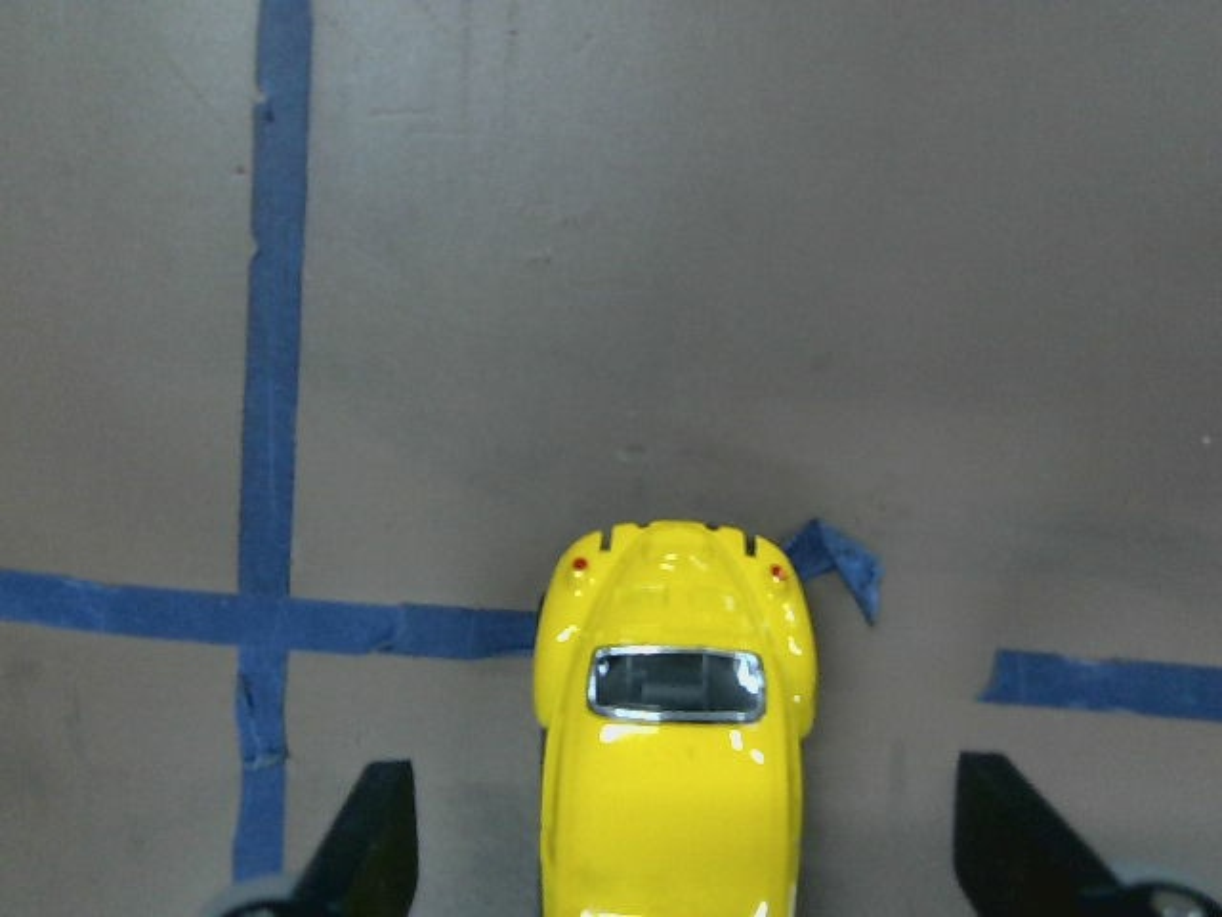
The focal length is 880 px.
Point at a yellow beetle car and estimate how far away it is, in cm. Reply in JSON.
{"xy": [676, 669], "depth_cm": 13.2}
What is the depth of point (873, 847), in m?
0.165
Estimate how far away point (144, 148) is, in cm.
16.4
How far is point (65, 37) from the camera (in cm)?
16.4
